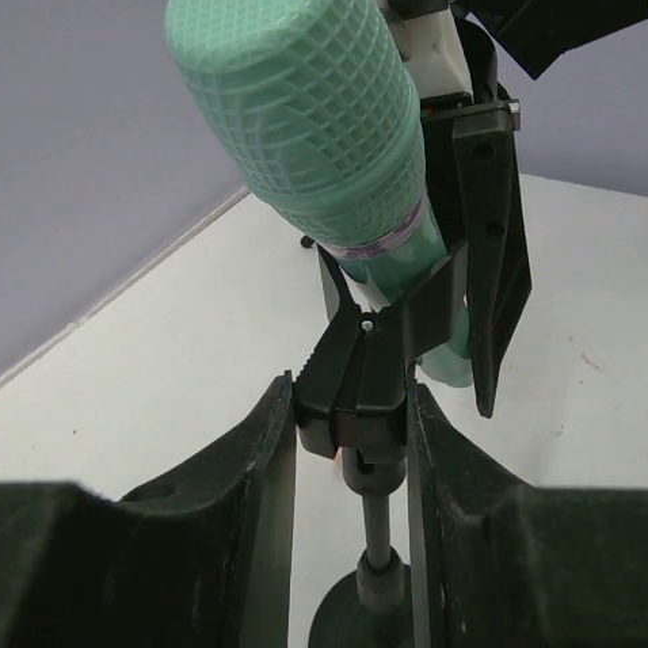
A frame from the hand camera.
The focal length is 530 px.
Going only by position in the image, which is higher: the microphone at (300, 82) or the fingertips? the microphone at (300, 82)
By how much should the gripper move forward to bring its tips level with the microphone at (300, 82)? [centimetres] approx. 1.4 cm
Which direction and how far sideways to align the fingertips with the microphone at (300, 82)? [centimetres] 0.8 cm to the left
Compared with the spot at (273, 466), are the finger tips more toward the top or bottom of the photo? top
